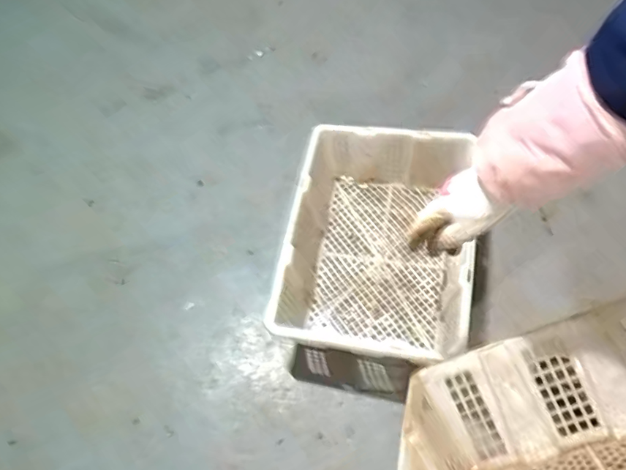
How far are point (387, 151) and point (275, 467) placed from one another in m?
0.70

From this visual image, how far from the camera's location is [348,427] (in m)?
0.95

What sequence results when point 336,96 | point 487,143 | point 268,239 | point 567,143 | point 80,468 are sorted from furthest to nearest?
point 336,96 > point 268,239 > point 80,468 > point 487,143 > point 567,143

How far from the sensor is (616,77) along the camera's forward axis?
1.237 feet

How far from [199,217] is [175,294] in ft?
0.71

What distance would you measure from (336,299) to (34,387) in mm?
700

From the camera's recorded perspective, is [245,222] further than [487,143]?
Yes

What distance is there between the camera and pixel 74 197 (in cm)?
128.5

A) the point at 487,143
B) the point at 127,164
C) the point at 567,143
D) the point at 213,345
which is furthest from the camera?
the point at 127,164

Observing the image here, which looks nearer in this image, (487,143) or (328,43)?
(487,143)

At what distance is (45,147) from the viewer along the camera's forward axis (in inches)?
62.32

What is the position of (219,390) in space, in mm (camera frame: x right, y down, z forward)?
(-197, 326, 1006)

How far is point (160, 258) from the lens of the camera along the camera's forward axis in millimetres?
1161

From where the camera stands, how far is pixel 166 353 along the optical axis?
104.9 centimetres

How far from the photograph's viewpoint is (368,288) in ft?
3.50

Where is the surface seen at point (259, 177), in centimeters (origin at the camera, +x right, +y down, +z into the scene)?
(-14.1, -15.3, 128.0)

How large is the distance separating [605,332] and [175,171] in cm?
105.5

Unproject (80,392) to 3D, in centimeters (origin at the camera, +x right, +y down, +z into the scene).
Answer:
(-49.4, 33.5, 101.9)

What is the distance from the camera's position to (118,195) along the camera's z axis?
124.9 centimetres

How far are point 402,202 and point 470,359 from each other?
537mm

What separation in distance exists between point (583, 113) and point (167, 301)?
0.94 meters

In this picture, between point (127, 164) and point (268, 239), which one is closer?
point (268, 239)

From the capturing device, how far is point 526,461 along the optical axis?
2.146 feet
